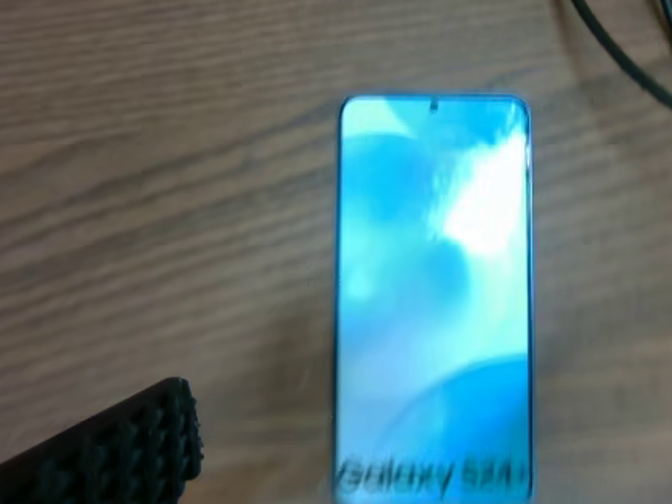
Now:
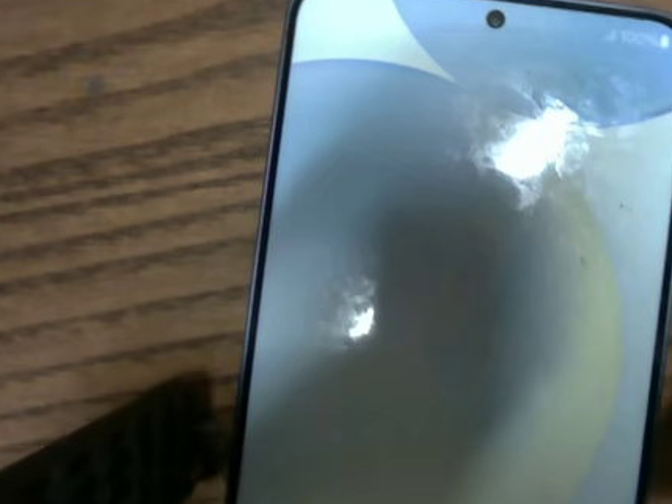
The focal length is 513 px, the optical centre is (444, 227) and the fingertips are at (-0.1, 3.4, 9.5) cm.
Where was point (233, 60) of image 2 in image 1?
[313, 138]
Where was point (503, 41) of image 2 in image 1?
[438, 118]
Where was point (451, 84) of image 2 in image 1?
[416, 141]
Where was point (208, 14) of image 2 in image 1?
[299, 118]
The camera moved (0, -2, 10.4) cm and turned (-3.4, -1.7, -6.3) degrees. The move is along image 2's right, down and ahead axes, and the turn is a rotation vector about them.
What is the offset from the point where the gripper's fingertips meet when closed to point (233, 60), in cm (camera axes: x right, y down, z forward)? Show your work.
Same point in image 1: (313, 138)
Lens distortion: small
Without the rotation = (313, 138) rotated by (3.4, 1.7, 6.3) degrees = (340, 94)
Disparity in x = 340 - 233 = 107 px
Pixels from centre = 340 - 444 = -104 px
Depth = (focal length * move right - pixels from centre * move ahead) / disparity = (513 * 0 - (-104) * 10.4) / 107 = (0 - (-1081.6)) / 107 = 1081.6 / 107 = 10.1 cm
Right of the camera = (x - centre x) * depth / focal length = (233 - 444) * 10.1 / 513 = -4.2 cm
Down from the camera = (y - centre y) * depth / focal length = (60 - 227) * 10.1 / 513 = -3.3 cm
From the fingertips = (right, down, depth) - fingertips = (-4.2, -3.3, 10.1) - (-0.1, 3.4, 9.5) = (-4.1, -6.7, 0.6) cm
Between the fingers? no
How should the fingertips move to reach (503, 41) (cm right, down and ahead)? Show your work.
Same point in image 1: (438, 118)
Lens distortion: small
Without the rotation = (438, 118) rotated by (3.4, 1.7, 6.3) degrees = (467, 87)
Disparity in y = 87 - 41 = 46 px
Pixels from centre = 87 - 227 = -140 px
Depth = (focal length * move down - pixels from centre * move ahead) / disparity = (513 * (-2) - (-140) * 10.4) / 46 = (-1026 - (-1456)) / 46 = 430 / 46 = 9.3 cm
Right of the camera = (x - centre x) * depth / focal length = (503 - 444) * 9.3 / 513 = 1.1 cm
Down from the camera = (y - centre y) * depth / focal length = (41 - 227) * 9.3 / 513 = -3.4 cm
From the fingertips = (right, down, depth) - fingertips = (1.1, -3.4, 9.3) - (-0.1, 3.4, 9.5) = (1.2, -6.8, -0.2) cm
Between the fingers? no
